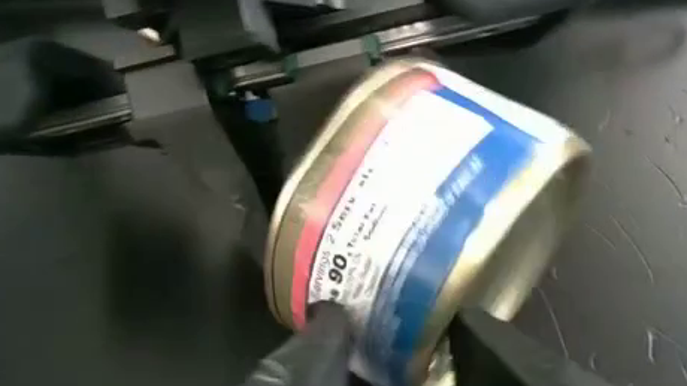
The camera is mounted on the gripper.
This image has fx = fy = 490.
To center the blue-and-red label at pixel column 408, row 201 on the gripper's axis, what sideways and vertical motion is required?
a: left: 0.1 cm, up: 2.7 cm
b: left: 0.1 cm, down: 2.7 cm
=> a
